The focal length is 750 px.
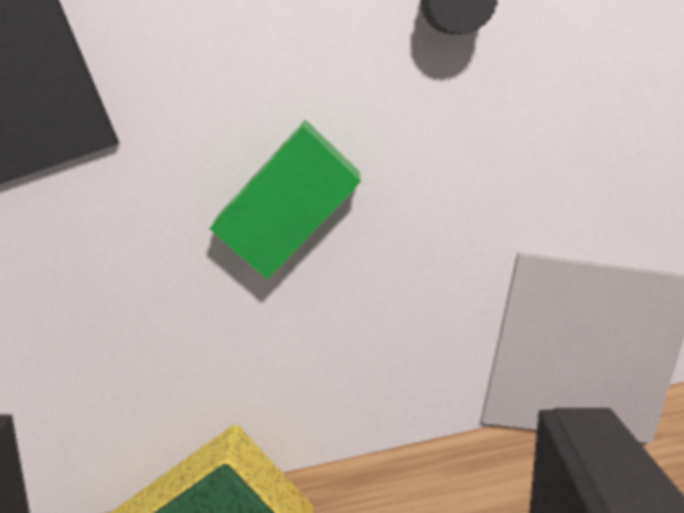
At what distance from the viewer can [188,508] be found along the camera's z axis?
296 millimetres

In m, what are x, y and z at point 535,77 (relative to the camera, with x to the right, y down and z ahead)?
(0.074, -0.068, 0.289)

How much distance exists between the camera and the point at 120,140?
11.59 inches

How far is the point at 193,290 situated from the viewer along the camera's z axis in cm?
31.2

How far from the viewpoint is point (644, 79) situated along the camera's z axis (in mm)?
290

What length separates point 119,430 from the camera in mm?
329

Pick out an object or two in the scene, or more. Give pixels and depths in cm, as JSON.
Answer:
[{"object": "block", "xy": [286, 201], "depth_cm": 27.7}]

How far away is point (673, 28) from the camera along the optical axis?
0.28 metres

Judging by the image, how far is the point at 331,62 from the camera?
0.29 metres

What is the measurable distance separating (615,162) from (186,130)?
169mm

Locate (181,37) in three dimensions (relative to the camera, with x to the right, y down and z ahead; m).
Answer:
(-0.060, -0.081, 0.284)

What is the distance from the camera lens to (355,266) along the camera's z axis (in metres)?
0.31
